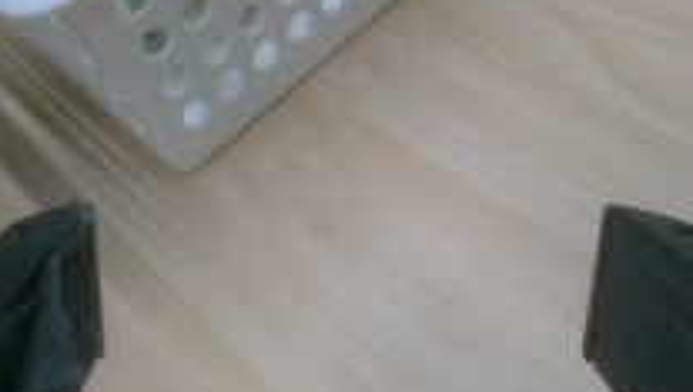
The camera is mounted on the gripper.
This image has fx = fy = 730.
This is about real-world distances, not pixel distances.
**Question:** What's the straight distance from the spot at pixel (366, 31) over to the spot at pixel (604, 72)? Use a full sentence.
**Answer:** Between the spot at pixel (366, 31) and the spot at pixel (604, 72), the distance is 81 mm.

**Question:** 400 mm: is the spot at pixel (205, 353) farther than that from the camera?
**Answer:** no

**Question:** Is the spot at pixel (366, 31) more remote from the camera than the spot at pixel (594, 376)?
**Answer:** yes

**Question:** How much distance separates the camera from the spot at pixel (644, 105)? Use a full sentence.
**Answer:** Relative to the camera, the spot at pixel (644, 105) sits at a depth of 216 mm.

